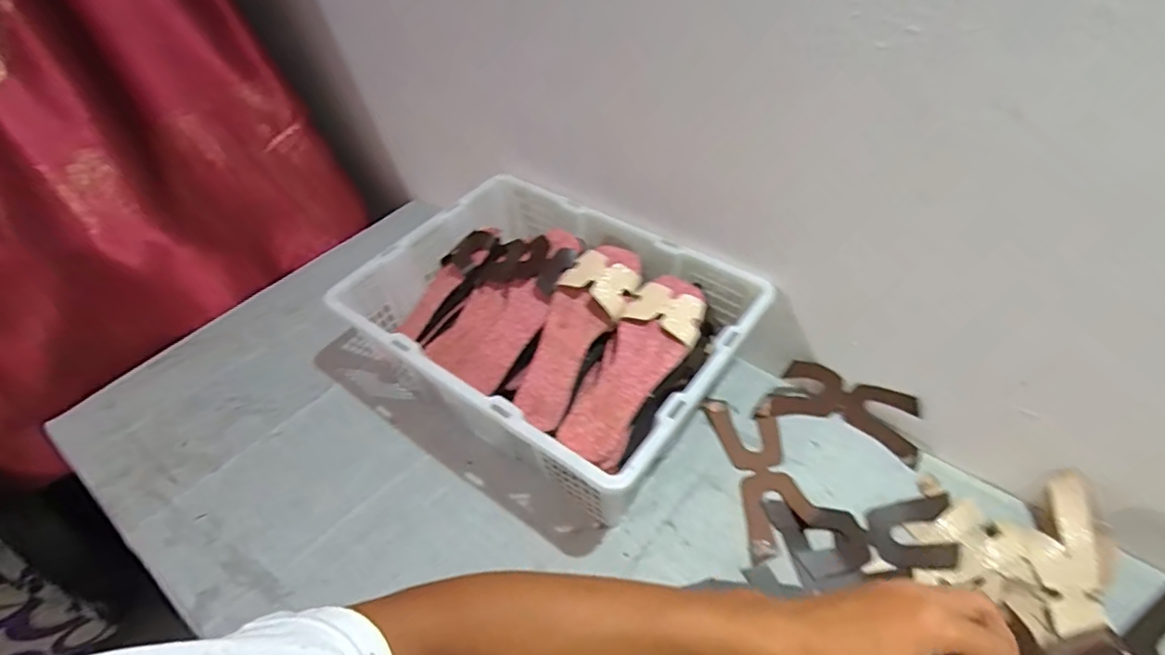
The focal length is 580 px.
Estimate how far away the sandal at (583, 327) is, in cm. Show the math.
Endpoints: (626, 248), (526, 422)
Physical size: about 23.6 cm
Size in pixels = sqrt((626 - 526)^2 + (422 - 248)^2) = 201 px
Depth = focal length * physical size / size in pixels = 580 * 23.6 / 201 = 68.1 cm
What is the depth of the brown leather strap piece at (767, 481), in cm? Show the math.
Endpoints: (715, 399), (766, 561)
Physical size: about 21.0 cm
Size in pixels = sqrt((766 - 715)^2 + (561 - 399)^2) = 170 px
Depth = focal length * physical size / size in pixels = 580 * 21.0 / 170 = 71.6 cm
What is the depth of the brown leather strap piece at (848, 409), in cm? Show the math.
Endpoints: (761, 405), (918, 457)
Physical size: about 21.2 cm
Size in pixels = sqrt((918 - 761)^2 + (457 - 405)^2) = 165 px
Depth = focal length * physical size / size in pixels = 580 * 21.2 / 165 = 74.5 cm
